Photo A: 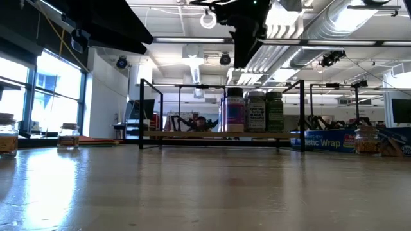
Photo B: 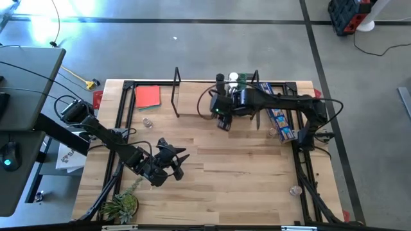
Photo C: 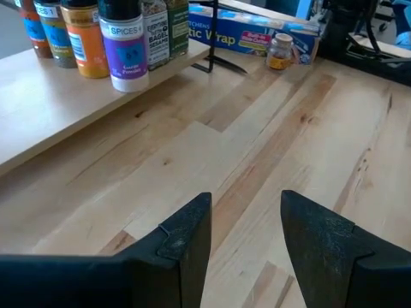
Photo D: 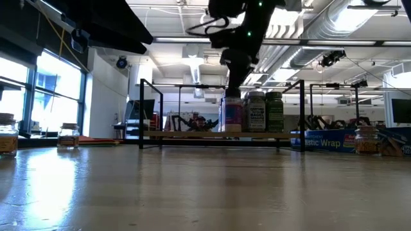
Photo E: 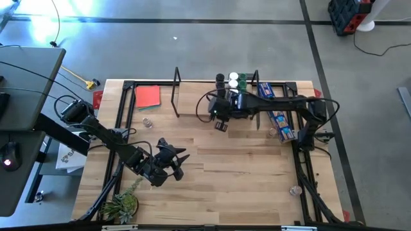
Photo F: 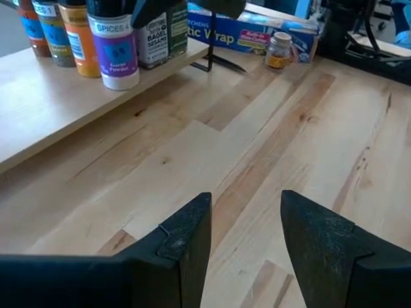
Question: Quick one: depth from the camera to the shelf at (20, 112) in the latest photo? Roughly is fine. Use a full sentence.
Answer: Seen from the camera, the shelf at (20, 112) in the latest photo lies at a depth of 13 in.

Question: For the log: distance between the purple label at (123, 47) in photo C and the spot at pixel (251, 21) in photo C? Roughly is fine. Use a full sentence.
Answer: Between the purple label at (123, 47) in photo C and the spot at pixel (251, 21) in photo C, the distance is 12 in.

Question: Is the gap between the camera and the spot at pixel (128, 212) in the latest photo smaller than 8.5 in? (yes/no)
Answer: No

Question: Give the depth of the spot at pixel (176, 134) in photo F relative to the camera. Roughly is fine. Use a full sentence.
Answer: The camera is separated from the spot at pixel (176, 134) in photo F by 15 in.

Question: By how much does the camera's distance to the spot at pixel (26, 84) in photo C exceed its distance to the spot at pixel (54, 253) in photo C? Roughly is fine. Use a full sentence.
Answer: The depth of the spot at pixel (26, 84) in photo C exceeds that of the spot at pixel (54, 253) in photo C by 4 in.

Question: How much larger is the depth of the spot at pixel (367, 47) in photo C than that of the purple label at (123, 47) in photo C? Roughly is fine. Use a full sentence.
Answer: Subtracting the depth of the purple label at (123, 47) in photo C from that of the spot at pixel (367, 47) in photo C gives 9 in.

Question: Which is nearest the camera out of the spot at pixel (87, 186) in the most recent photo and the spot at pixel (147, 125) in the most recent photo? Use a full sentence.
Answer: Between the spot at pixel (87, 186) in the most recent photo and the spot at pixel (147, 125) in the most recent photo, the one that comes first in depth is the spot at pixel (87, 186) in the most recent photo.

